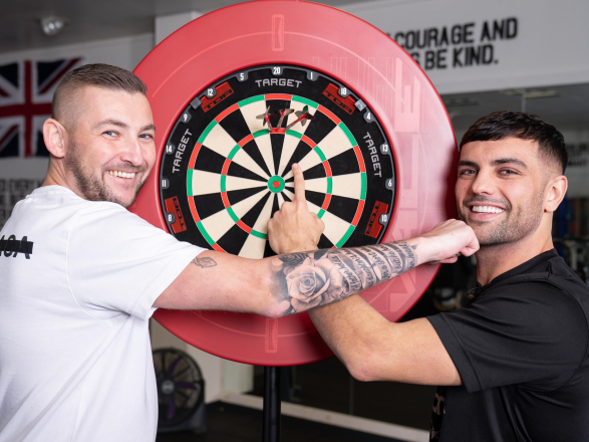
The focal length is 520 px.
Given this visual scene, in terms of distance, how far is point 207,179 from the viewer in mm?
1163

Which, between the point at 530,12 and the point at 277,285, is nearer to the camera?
the point at 277,285

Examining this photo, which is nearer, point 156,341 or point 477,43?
point 477,43

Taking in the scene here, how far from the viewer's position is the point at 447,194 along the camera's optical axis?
114 centimetres

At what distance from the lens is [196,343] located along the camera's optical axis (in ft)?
3.71

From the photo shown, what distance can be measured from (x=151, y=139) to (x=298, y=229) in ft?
1.27

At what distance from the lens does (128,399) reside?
1038 mm

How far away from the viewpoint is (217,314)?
1.14 m

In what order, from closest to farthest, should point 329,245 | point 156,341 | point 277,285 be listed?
point 277,285 < point 329,245 < point 156,341

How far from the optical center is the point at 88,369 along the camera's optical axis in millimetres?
1008

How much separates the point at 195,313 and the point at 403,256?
471 millimetres

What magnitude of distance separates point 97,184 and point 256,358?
505mm

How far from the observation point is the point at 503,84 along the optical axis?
3.38 metres

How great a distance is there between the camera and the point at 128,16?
159 inches

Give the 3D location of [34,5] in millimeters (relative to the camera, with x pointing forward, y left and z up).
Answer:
(3856, 1941, 1608)

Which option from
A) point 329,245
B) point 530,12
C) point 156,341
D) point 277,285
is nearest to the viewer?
point 277,285

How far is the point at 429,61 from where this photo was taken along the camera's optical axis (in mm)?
3614

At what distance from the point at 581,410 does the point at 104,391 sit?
3.17 feet

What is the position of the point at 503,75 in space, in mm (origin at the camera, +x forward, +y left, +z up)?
(3399, -1363, 947)

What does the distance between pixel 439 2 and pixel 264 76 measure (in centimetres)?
287

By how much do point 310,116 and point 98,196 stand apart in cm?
49

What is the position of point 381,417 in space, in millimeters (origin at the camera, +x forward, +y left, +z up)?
(3726, -626, -1407)
